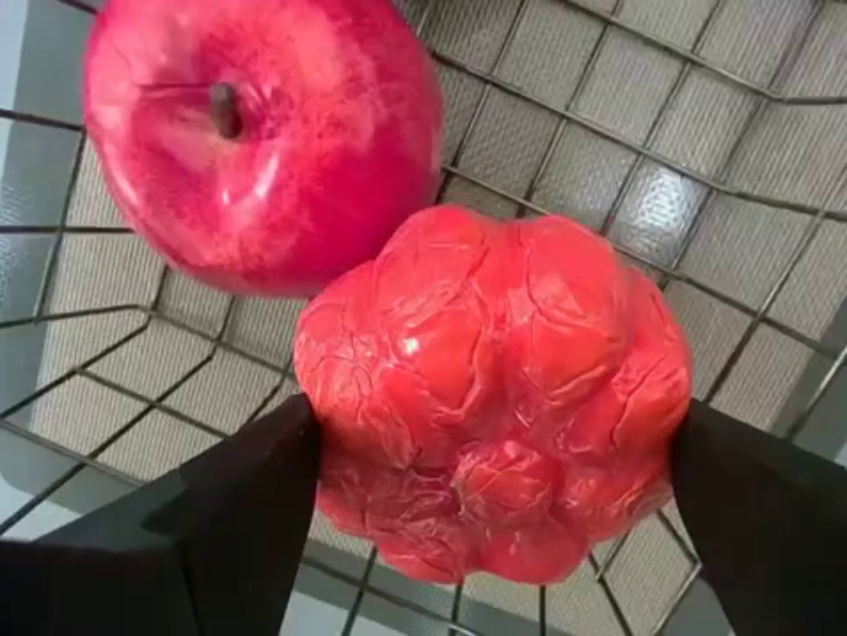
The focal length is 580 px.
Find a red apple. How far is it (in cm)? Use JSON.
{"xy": [261, 141], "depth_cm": 10.9}
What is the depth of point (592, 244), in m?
0.10
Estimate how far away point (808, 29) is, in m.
0.16
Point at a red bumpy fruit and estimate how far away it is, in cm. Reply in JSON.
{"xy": [489, 423], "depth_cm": 9.2}
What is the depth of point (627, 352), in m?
0.09
